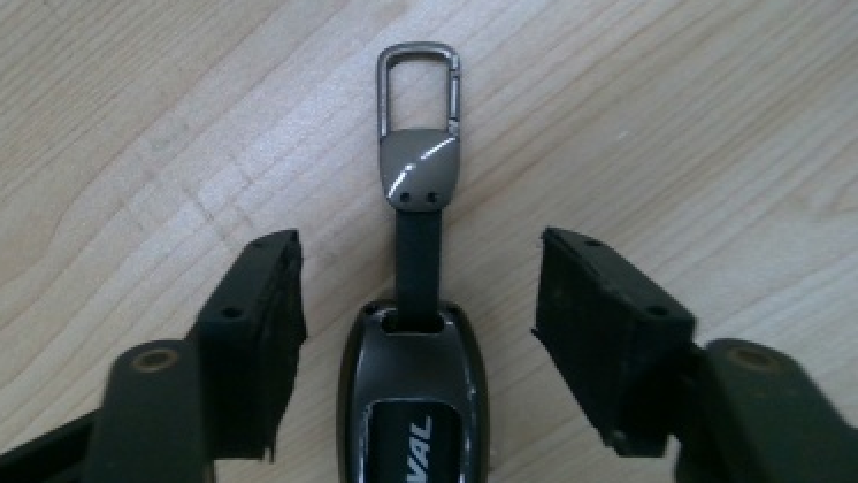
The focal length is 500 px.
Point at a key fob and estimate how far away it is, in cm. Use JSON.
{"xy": [412, 417], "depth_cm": 13.1}
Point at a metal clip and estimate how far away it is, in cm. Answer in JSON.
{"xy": [419, 150], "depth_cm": 12.8}
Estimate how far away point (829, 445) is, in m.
0.053
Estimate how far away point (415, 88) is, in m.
0.132
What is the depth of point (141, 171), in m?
0.141
